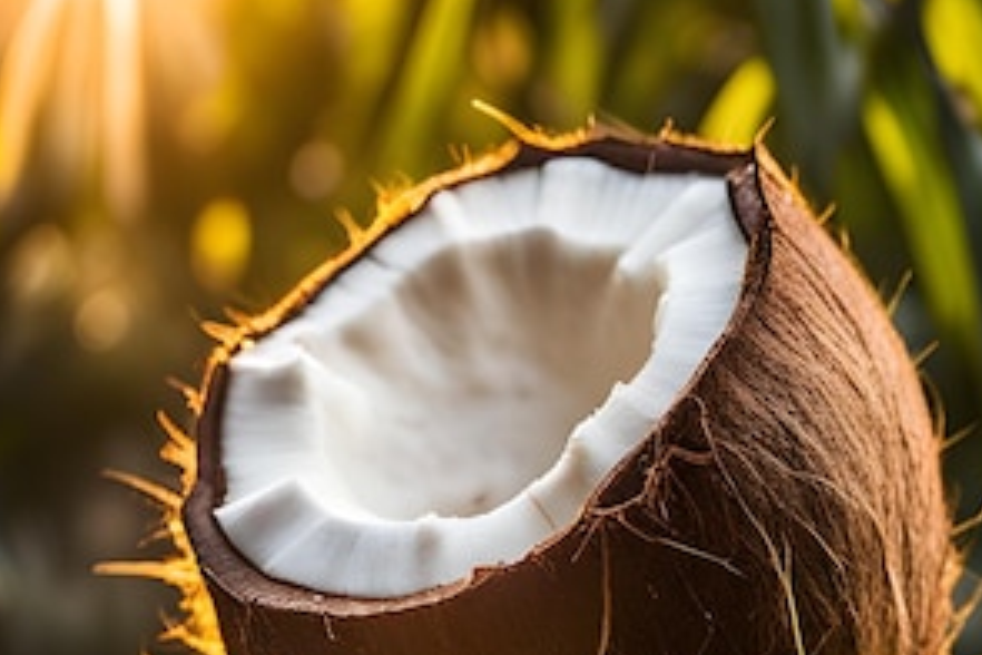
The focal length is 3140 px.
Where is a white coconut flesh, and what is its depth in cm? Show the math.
Location: (472, 372)
Opposite edges: (232, 539), (726, 198)
Span in the image = √((726 - 232)² + (539 - 198)²) = 600 px
Physical span ≈ 9.4 cm
Distance = focal length · physical span / span in the image = 3140 · 9.4 / 600 = 49.2 cm
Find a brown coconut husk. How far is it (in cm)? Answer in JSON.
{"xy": [632, 609], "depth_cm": 44.3}
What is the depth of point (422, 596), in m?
0.442
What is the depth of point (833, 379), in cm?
46.5
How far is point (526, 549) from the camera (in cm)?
44.5
